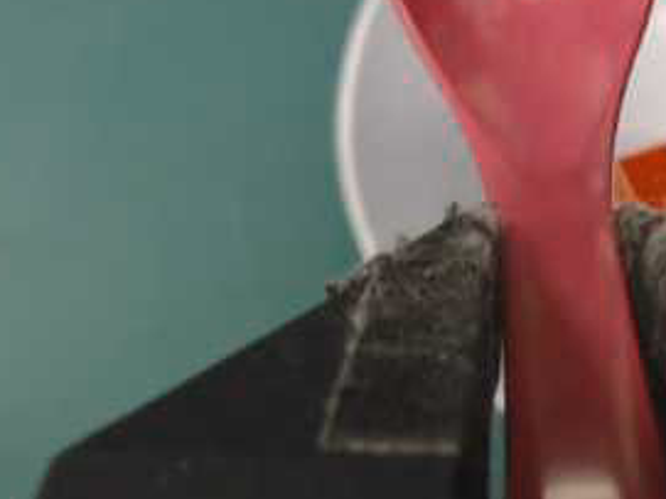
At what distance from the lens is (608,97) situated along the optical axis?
0.551 feet

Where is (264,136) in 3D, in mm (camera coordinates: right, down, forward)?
(-17, -27, 389)

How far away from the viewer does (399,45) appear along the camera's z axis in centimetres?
32.3

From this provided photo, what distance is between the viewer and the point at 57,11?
41.6 cm

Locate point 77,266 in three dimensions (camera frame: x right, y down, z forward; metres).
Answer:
(-0.061, 0.004, 0.385)

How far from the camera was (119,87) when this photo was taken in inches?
15.86

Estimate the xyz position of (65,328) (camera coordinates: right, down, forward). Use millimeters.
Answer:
(-62, 18, 379)

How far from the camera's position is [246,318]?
14.56 inches

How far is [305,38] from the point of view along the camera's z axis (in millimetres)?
397

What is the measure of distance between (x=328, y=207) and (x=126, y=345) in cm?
5.6

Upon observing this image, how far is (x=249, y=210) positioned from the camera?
0.38 metres

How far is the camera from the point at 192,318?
0.37 metres

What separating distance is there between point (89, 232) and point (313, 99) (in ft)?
0.20

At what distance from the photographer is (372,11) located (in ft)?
1.03
